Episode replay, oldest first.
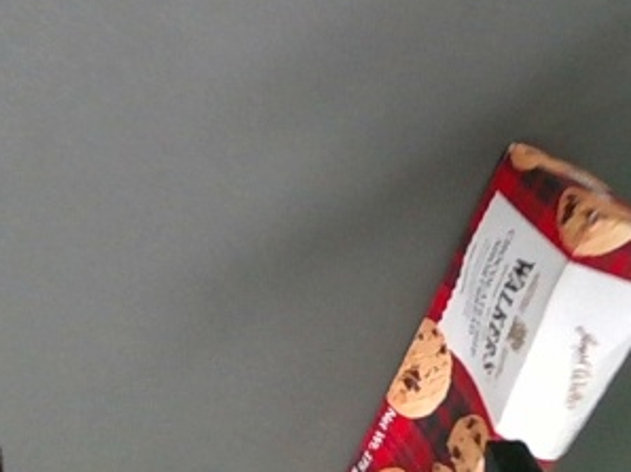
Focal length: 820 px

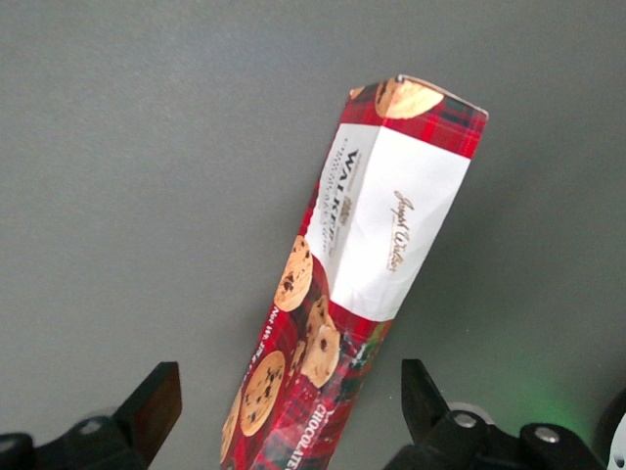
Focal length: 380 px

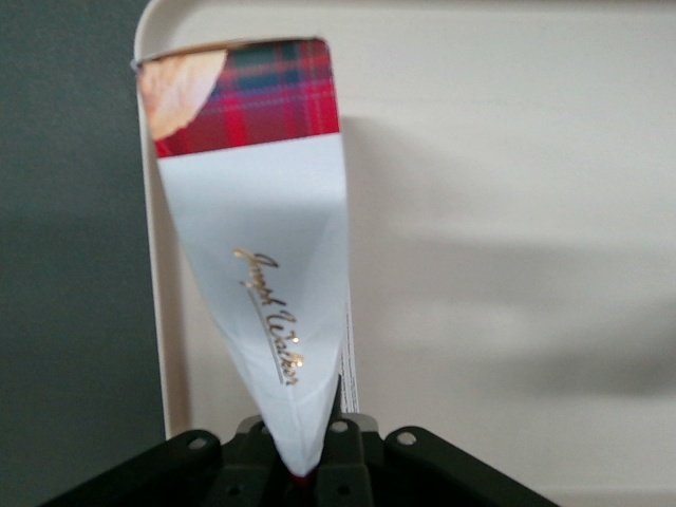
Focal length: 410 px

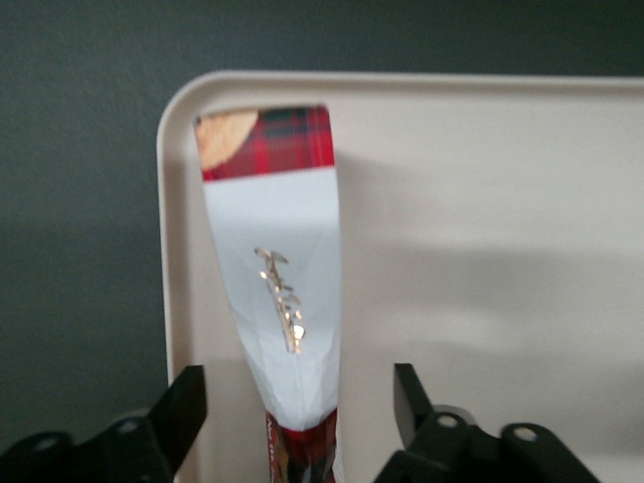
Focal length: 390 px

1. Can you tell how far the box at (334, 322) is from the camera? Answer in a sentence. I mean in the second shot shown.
The depth of the box at (334, 322) is 6.1 inches.
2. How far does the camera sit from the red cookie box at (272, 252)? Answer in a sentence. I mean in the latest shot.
From the lens, the red cookie box at (272, 252) is about 4.5 inches away.
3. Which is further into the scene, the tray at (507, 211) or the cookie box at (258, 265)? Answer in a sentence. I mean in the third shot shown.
Seen from the camera, of the tray at (507, 211) and the cookie box at (258, 265) the further one is the tray.
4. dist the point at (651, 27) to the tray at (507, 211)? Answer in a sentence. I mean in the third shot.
The vector from the point at (651, 27) to the tray at (507, 211) has a length of 4.0 inches.
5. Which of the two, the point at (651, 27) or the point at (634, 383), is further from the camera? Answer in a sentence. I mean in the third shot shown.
Of the point at (651, 27) and the point at (634, 383), the one sitting further away is the point at (634, 383).
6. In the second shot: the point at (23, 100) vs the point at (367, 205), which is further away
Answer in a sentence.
Of the two, the point at (23, 100) and the point at (367, 205), the farther is the point at (23, 100).
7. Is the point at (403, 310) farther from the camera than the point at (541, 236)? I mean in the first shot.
Yes.
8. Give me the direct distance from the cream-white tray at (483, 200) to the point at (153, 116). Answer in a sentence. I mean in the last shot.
The point at (153, 116) lies at a distance from the cream-white tray at (483, 200) of about 6.7 inches.
